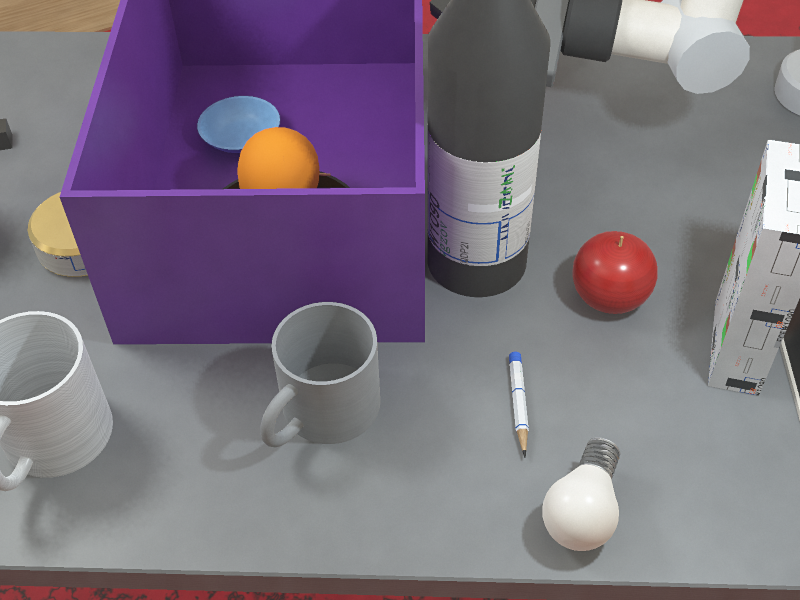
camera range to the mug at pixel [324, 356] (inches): 33.3
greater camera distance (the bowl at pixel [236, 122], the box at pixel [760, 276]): bowl
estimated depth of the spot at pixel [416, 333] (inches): 34.0
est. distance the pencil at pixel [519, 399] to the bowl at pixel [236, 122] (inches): 16.8
